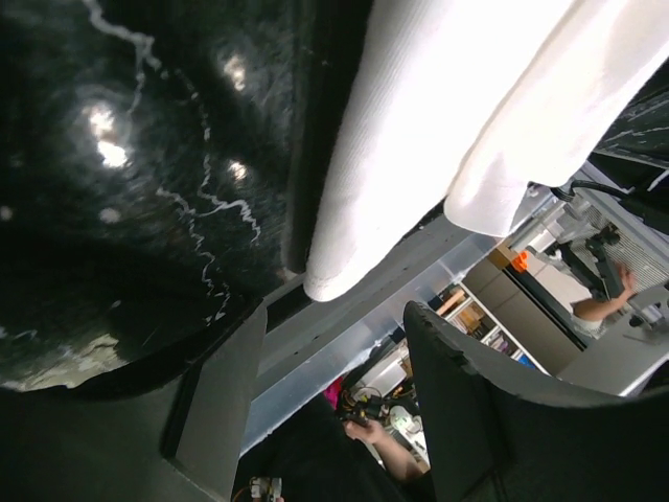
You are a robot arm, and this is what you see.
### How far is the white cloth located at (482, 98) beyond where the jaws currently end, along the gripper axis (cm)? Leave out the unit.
3.5

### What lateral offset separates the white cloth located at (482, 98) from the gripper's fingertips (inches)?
1.8 to the right

